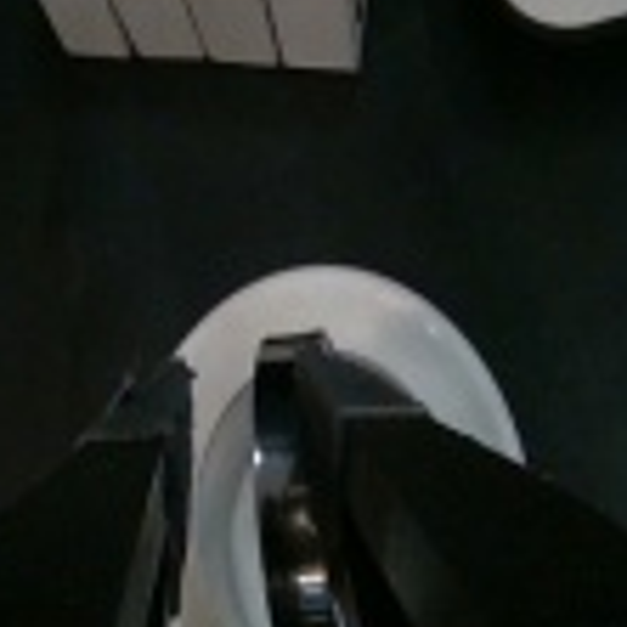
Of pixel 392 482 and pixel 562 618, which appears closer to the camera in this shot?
pixel 562 618

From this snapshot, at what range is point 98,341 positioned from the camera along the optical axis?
0.255 meters

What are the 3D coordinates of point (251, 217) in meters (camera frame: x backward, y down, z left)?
(-0.256, -0.021, 0.018)

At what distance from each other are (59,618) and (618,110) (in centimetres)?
20.9

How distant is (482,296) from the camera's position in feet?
0.789

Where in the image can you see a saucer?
(409,364)

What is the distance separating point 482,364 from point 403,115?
0.060 meters

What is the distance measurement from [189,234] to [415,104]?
0.231 feet

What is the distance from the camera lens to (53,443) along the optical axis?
249mm

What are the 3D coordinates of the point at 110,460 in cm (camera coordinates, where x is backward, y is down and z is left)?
(-10.5, 1.3, 2.5)

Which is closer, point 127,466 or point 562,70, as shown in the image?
point 127,466

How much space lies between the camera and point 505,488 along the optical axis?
0.098 m

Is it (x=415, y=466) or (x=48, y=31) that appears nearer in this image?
(x=415, y=466)

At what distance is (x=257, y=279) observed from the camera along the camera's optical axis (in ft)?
0.825

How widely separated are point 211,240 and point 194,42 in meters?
0.045

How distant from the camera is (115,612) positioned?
0.255 ft

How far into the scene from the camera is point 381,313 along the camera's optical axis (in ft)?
0.774

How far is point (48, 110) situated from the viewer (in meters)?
0.278
